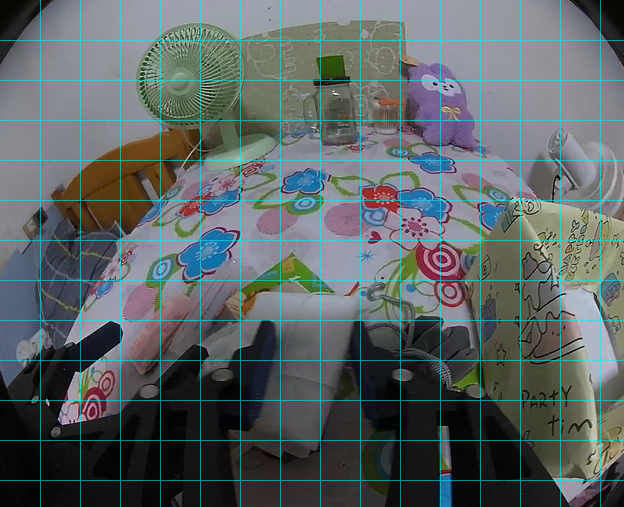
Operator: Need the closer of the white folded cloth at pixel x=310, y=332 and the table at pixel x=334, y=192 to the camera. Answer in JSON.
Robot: {"result": "white folded cloth"}
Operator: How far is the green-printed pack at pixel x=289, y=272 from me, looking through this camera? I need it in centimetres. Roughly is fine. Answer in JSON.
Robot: {"result_cm": 19}
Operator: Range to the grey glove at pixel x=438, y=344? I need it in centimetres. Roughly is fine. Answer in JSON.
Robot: {"result_cm": 13}
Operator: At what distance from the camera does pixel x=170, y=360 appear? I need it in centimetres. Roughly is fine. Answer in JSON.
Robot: {"result_cm": 18}
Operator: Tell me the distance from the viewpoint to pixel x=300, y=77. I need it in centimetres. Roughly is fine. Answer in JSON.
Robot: {"result_cm": 48}
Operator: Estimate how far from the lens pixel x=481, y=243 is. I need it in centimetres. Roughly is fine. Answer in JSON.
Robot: {"result_cm": 22}
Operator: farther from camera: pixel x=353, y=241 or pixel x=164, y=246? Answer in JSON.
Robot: {"result": "pixel x=164, y=246"}
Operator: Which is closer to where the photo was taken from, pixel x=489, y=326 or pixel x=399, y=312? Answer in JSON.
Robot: {"result": "pixel x=489, y=326"}
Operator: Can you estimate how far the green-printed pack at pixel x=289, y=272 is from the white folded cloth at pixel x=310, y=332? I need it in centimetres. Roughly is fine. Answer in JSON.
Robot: {"result_cm": 9}
